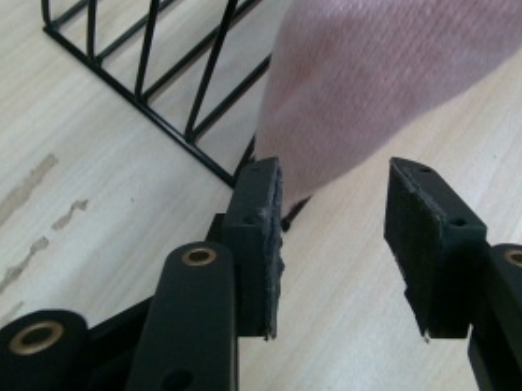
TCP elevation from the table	9.1 cm.
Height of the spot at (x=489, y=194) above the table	0.0 cm.
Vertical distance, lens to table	19.8 cm.
